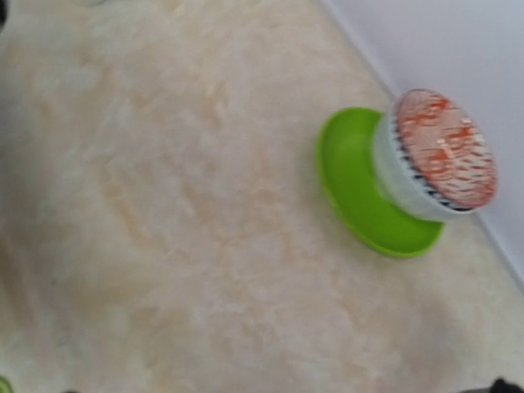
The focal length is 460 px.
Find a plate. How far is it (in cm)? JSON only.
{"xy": [355, 193], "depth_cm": 41.0}
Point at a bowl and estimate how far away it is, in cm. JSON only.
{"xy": [441, 152], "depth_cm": 43.6}
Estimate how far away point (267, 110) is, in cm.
40.9
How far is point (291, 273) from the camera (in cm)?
34.5
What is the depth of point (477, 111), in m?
0.48
